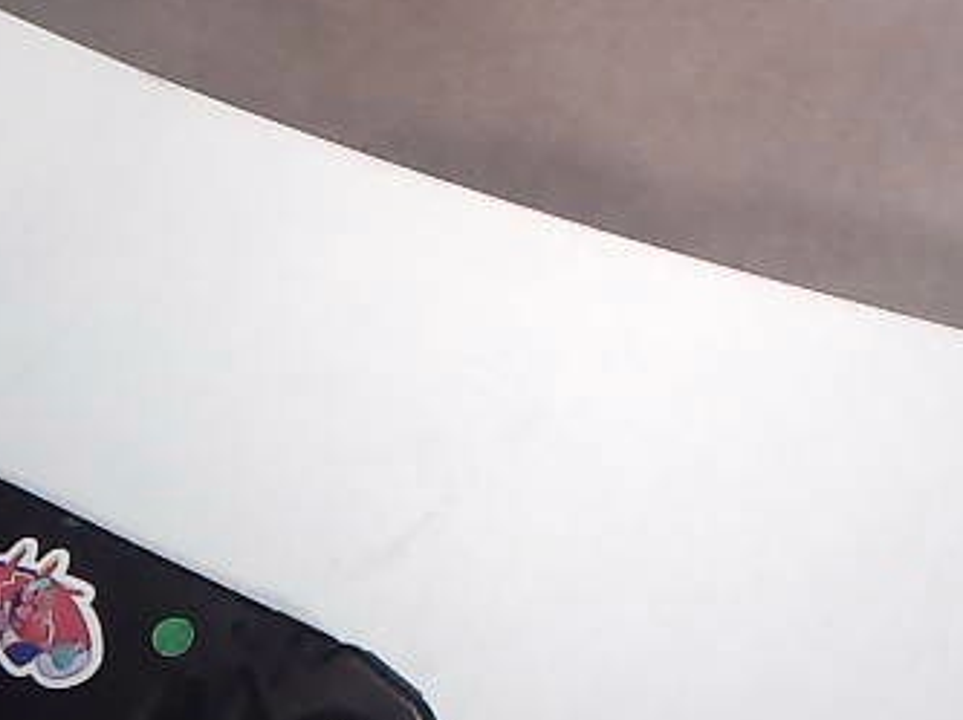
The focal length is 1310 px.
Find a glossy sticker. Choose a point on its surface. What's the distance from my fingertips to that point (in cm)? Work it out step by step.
Where the fingertips would meet: at (217, 719), depth ≈ 9.6 cm
Glossy sticker: at (13, 608), depth ≈ 33.1 cm
Ahead = object depth − fingertip depth = 33.1 − 9.6 = 23.5 cm
Right of the fingertips ≈ -7.3 cm
Down from the fingertips ≈ 6.4 cm
Total distance = √(ahead² + right² + down²) = √(23.5² + (-7.3)² + 6.4²) = 25.4 cm
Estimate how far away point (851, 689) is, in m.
0.331
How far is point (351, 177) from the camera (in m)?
0.448
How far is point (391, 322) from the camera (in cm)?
41.1
